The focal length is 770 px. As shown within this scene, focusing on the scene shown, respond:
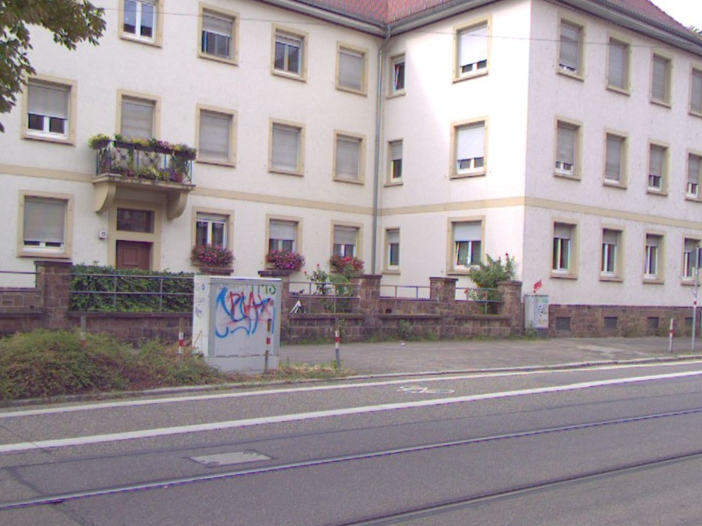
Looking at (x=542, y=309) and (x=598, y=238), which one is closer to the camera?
(x=542, y=309)

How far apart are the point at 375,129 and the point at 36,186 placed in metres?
12.7

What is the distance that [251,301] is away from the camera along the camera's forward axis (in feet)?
40.5

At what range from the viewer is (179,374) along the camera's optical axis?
10741 millimetres

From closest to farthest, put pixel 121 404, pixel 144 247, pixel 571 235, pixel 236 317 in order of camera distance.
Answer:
pixel 121 404 < pixel 236 317 < pixel 144 247 < pixel 571 235

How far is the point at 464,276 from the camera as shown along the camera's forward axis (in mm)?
24846

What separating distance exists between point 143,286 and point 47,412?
26.0ft

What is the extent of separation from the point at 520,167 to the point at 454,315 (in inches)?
196

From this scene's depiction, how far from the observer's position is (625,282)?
27575 millimetres

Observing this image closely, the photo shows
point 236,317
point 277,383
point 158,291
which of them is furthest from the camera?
point 158,291

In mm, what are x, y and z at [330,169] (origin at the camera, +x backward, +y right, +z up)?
(-26349, -771, 3053)

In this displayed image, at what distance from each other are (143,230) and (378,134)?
10.0 m

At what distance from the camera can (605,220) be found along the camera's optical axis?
26.6m

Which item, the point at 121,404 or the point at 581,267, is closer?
the point at 121,404

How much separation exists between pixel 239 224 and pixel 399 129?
6991 mm

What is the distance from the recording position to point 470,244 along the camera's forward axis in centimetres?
2531

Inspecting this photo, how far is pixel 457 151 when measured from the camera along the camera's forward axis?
25492mm

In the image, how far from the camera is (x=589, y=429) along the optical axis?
860cm

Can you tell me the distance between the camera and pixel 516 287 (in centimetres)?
2350

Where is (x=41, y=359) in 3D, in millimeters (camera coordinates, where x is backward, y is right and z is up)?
(-9407, -3974, -1191)

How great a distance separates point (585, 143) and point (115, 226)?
1507cm

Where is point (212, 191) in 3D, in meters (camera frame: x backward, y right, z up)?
(-23.15, -4.25, 2.10)

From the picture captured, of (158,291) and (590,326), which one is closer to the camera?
(158,291)
